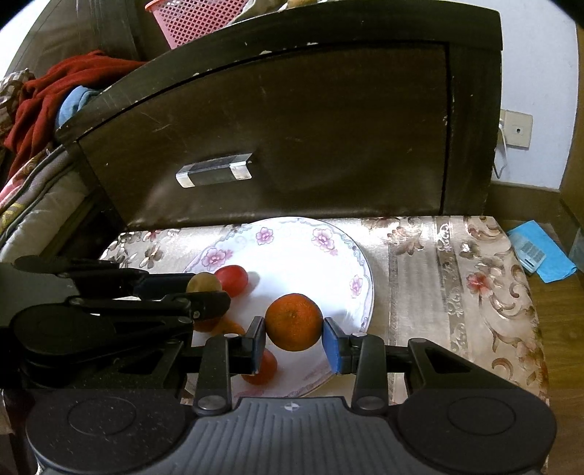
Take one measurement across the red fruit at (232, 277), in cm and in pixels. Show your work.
Actual size ≈ 2.8 cm
Edge pixels: (226, 266), (241, 294)
Size in the image = √((241 − 226)² + (294 − 266)²) = 32 px
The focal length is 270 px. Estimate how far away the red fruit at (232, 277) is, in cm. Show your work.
Depth = focal length × actual size ÷ size in the image = 270 × 2.8 ÷ 32 = 23.6 cm
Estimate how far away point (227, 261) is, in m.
0.267
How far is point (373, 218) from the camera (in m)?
0.260
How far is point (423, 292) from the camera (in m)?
0.203
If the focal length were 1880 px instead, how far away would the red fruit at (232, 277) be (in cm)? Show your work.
Depth = focal length × actual size ÷ size in the image = 1880 × 2.8 ÷ 32 = 164.5 cm
